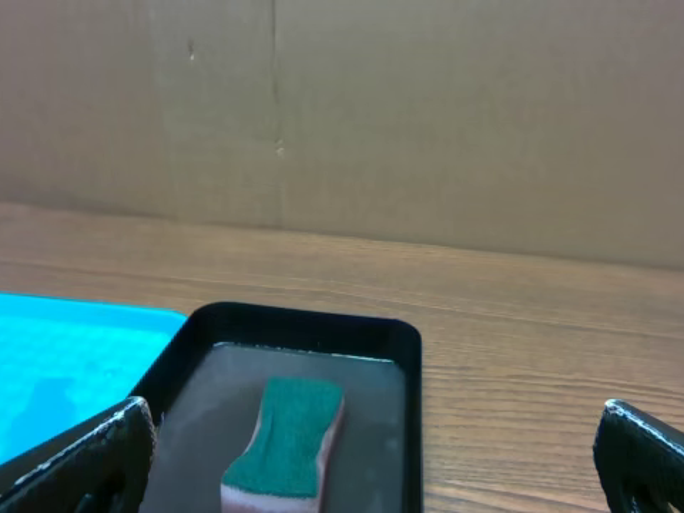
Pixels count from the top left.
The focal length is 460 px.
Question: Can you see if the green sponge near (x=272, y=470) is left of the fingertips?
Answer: Yes.

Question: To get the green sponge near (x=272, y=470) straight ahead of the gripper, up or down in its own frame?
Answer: down

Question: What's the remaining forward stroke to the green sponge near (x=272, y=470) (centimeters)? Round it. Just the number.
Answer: 12

